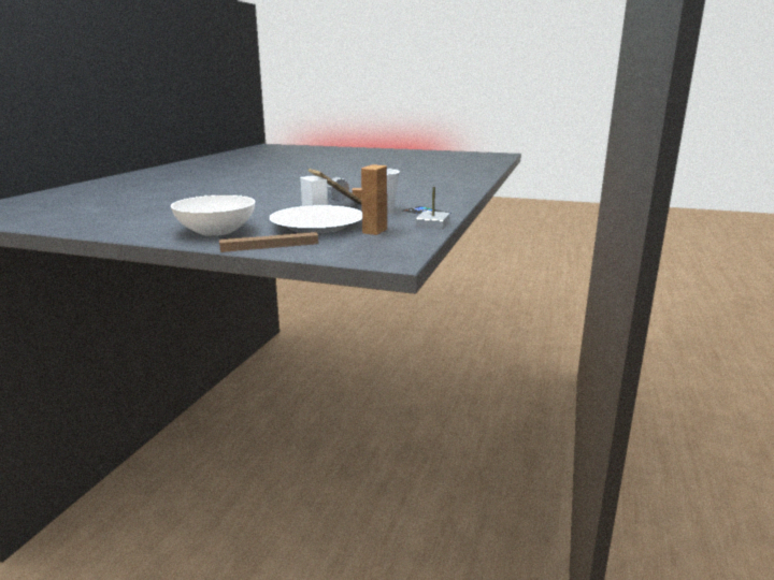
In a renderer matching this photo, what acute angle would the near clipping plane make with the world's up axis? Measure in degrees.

21°

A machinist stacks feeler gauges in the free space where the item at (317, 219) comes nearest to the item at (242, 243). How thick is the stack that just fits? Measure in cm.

1.5 cm

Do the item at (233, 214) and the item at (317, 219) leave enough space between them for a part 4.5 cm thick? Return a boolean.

false

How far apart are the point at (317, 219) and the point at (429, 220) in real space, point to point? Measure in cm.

20.8 cm

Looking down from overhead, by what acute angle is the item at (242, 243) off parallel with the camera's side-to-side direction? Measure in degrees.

17°

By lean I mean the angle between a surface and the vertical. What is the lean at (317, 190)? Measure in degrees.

0°

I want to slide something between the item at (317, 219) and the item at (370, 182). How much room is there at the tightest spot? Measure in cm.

1.2 cm

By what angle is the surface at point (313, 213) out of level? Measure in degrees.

22°

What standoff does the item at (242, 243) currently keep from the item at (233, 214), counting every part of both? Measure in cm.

5.1 cm

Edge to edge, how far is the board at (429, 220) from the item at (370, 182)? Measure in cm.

5.1 cm

